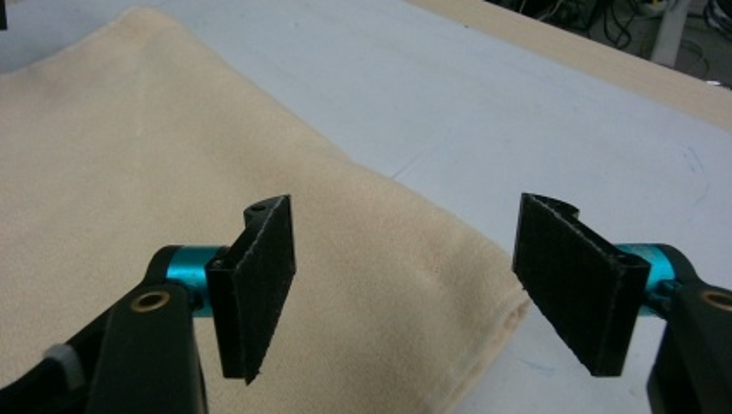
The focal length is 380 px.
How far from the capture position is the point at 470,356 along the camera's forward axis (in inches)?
4.94

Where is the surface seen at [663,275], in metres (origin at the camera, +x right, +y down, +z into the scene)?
(0.057, 0.013, 0.072)

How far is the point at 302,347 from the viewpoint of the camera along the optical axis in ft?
0.464

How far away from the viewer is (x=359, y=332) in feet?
0.461

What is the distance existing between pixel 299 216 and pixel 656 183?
0.197 m

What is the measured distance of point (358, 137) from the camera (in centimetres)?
24.0

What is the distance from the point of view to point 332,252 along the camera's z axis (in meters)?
0.160

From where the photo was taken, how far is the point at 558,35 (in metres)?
0.326

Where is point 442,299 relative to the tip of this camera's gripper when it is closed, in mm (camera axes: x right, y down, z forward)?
(20, 29, 30)

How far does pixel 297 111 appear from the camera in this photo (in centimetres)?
26.0

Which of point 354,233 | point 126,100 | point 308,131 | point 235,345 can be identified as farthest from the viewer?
point 126,100

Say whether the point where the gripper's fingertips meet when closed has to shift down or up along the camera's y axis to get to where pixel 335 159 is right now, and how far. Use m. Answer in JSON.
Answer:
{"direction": "up", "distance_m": 0.030}

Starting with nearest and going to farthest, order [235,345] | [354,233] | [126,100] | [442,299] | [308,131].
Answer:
1. [235,345]
2. [442,299]
3. [354,233]
4. [308,131]
5. [126,100]

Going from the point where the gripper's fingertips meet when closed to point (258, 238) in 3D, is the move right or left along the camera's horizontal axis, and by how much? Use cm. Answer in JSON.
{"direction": "left", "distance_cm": 3.2}

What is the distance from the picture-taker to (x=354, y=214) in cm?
16.7

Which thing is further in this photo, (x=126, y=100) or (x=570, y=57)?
(x=570, y=57)

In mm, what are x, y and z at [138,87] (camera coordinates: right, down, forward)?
(-151, -80, 249)

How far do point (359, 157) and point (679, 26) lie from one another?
1.614 m

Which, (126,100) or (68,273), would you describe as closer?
(68,273)

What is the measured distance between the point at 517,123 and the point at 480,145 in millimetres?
33

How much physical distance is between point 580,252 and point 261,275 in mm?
67

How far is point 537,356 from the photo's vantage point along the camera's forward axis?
0.518 ft

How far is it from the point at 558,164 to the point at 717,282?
90mm

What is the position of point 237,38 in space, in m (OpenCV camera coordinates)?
(-0.112, -0.146, 0.325)

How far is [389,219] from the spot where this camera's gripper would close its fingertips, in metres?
0.050

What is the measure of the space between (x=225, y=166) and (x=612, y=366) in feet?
0.599
